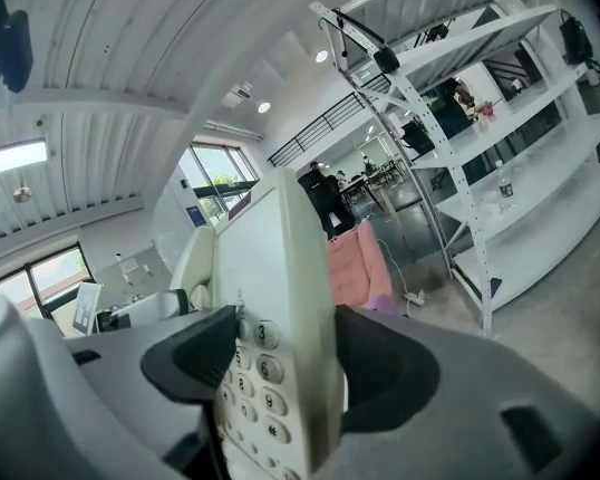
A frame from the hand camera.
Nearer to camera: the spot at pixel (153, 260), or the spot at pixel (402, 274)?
The spot at pixel (402, 274).

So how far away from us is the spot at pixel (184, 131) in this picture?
1.38 meters.

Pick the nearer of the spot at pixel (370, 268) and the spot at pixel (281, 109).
The spot at pixel (370, 268).

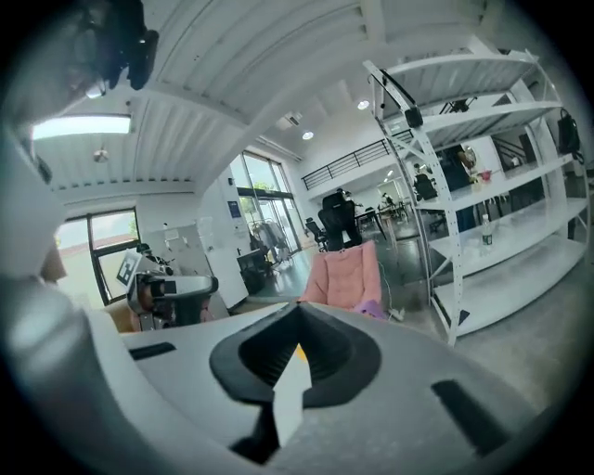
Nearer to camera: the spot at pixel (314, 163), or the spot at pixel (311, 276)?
The spot at pixel (311, 276).

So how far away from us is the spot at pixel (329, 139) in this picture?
5.87 meters.

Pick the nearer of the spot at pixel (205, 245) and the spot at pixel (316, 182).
The spot at pixel (205, 245).

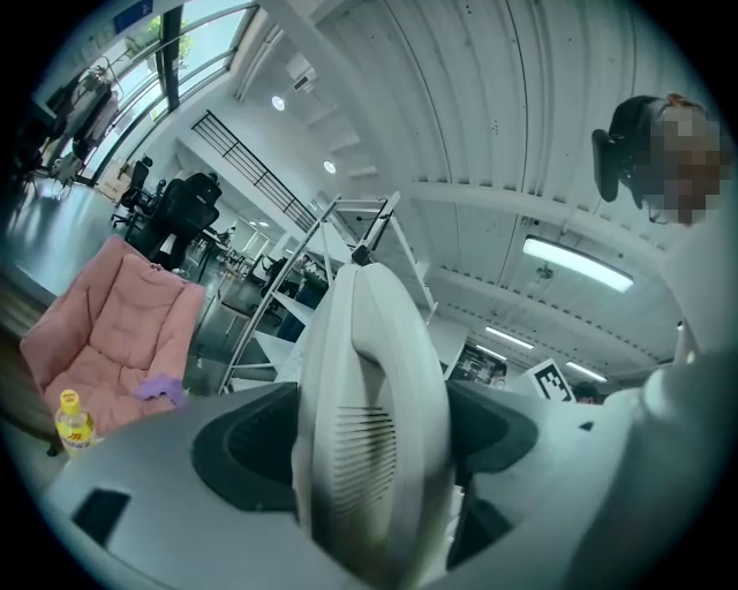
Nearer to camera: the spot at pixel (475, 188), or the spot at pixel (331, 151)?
The spot at pixel (475, 188).

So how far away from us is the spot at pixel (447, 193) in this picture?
1.58 meters.

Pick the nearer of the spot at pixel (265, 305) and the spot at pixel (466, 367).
The spot at pixel (265, 305).

